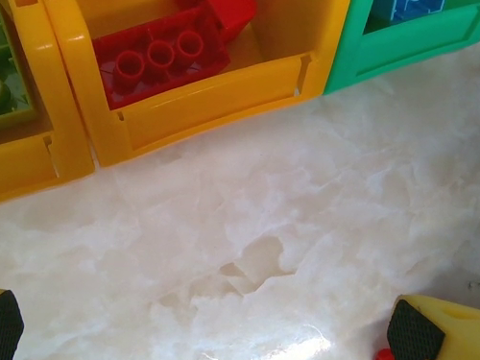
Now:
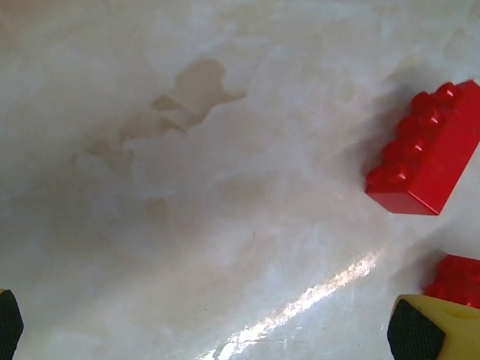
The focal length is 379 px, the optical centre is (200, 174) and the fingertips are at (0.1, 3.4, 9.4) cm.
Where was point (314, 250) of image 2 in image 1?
out of view
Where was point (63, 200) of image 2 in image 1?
[132, 341]
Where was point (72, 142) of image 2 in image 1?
[150, 291]
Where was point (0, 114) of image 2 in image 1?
[96, 257]
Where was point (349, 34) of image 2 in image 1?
[384, 231]
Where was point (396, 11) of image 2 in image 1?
[423, 218]
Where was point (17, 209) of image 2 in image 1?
[92, 344]
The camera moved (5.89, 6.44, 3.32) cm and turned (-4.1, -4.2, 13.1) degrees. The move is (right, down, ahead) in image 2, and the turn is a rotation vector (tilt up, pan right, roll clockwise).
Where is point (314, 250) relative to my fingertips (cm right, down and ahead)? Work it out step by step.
In image 1: out of view, so can't triangulate
Estimated depth ≈ 18.7 cm
Right of the camera = (x − centre x) × depth ÷ focal length = (314 − 200) × 18.7 ÷ 379 = 5.6 cm
Down from the camera = (y − centre y) × depth ÷ focal length = (250 − 174) × 18.7 ÷ 379 = 3.7 cm
Offset = (right, down, depth) − fingertips = (5.6, 3.7, 18.7) − (0.1, 3.4, 9.4) = (5.5, 0.3, 9.3) cm
Between the fingers? no
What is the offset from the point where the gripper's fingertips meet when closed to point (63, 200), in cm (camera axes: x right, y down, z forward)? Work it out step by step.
In image 1: (132, 341)
Lens distortion: small
Without the rotation = (132, 341) rotated by (4.1, 4.2, -13.1) degrees = (197, 316)
Parallax in x = 197 − 63 = 134 px
Pixels from centre = 197 − 200 = -3 px
Depth = (focal length × move right − pixels from centre × move ahead) ÷ parallax = (379 × 5.89 − (-3) × 3.32) ÷ 134 = (2232.31 − (-9.96)) ÷ 134 = 2242.27 ÷ 134 = 16.7 cm
Right of the camera = (x − centre x) × depth ÷ focal length = (63 − 200) × 16.7 ÷ 379 = -6.0 cm
Down from the camera = (y − centre y) × depth ÷ focal length = (200 − 174) × 16.7 ÷ 379 = 1.1 cm
Offset = (right, down, depth) − fingertips = (-6.0, 1.1, 16.7) − (0.1, 3.4, 9.4) = (-6.1, -2.3, 7.3) cm
Between the fingers? no
